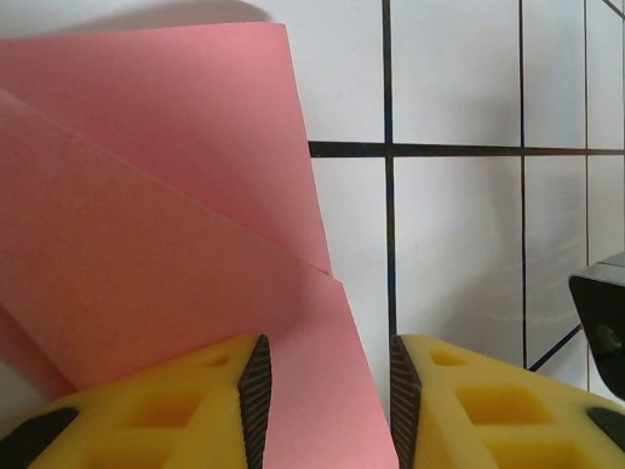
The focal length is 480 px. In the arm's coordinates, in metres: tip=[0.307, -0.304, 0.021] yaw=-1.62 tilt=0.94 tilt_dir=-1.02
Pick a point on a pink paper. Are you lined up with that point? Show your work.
Pink paper: at (122, 275)
Spot straight below the gripper: (290, 343)
Offset right in the picture ≈ -0.035 m
Offset up in the picture ≈ 0.018 m
Picture right, in the arm's axes = (cos(yaw), sin(yaw)) = (cos(-1.62), sin(-1.62)) = (-0.049, -0.999)
Picture up, in the arm's axes = (-sin(yaw), cos(yaw)) = (0.999, -0.049)
Move = offset right × picture right + offset up × picture up = -0.035 × (-0.049, -0.999) + 0.018 × (0.999, -0.049) = (0.020, 0.034) m
Goal = tip + move = (0.307, -0.304) + (0.020, 0.034) = (0.327, -0.270) m
Distance to move = √(0.020² + 0.034²) = 0.039 m
Lined up (within 0.02 m)? 0.039 ≥ 0.02, so no
